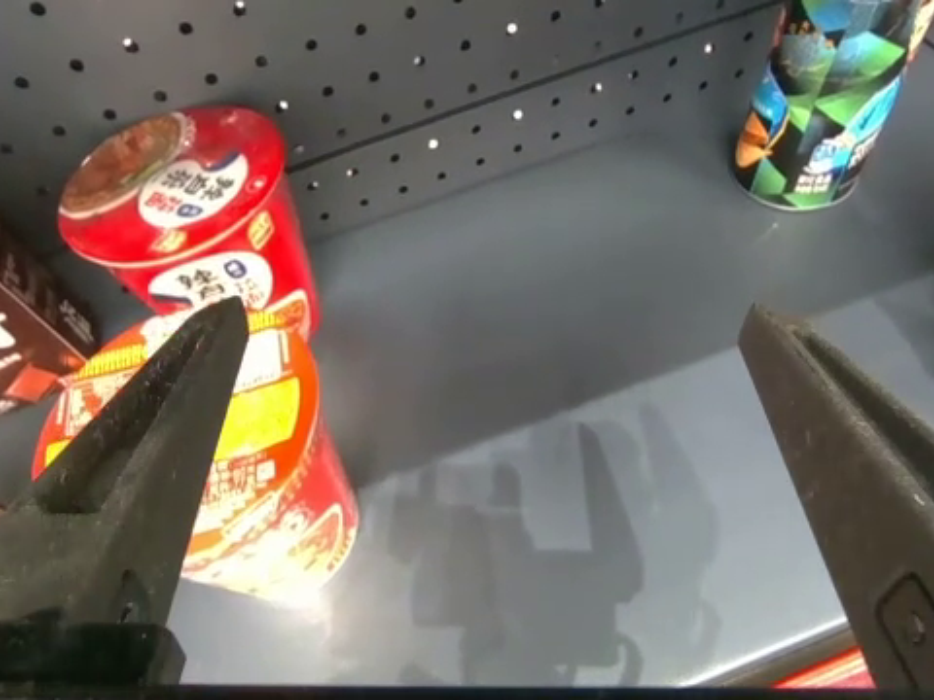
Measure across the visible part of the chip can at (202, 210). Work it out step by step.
Real span ≈ 10.2 cm
Endpoints: (64, 187), (298, 227)
Apparent span = √((298 − 64)² + (227 − 187)²) = 237 px
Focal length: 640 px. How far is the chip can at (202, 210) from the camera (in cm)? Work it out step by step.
Depth = focal length × real span / apparent span = 640 × 10.2 / 237 = 27.5 cm
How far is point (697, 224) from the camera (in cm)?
35.5
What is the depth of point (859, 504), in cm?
9.0
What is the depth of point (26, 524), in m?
0.071
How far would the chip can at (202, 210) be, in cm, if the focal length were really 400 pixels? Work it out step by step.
Depth = focal length × real span / apparent span = 400 × 10.2 / 237 = 17.2 cm
